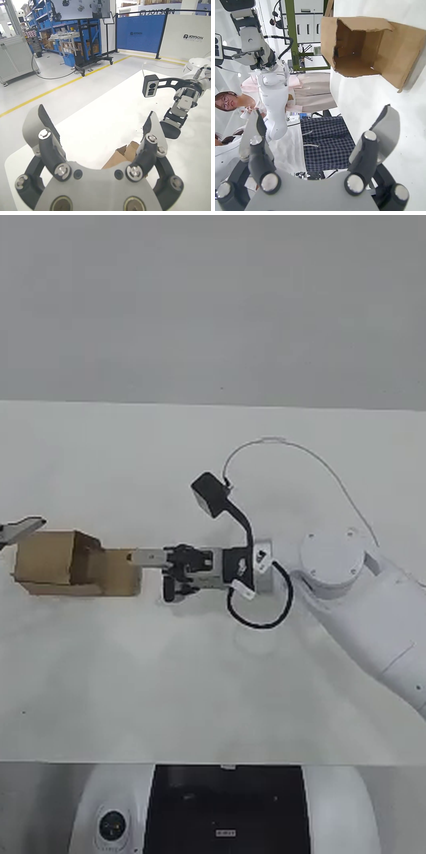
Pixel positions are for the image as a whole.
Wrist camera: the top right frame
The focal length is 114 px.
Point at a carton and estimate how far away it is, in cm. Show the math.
Location: (382, 52)
Edges: (360, 76), (377, 17)
Apparent size = sqrt((377 - 360)^2 + (76 - 17)^2) = 61 px
Real size ≈ 9.0 cm
Depth = focal length * real size / apparent size = 114 * 9.0 / 61 = 16.8 cm
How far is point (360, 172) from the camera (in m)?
0.059
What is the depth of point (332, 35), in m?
0.180
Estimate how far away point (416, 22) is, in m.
0.120
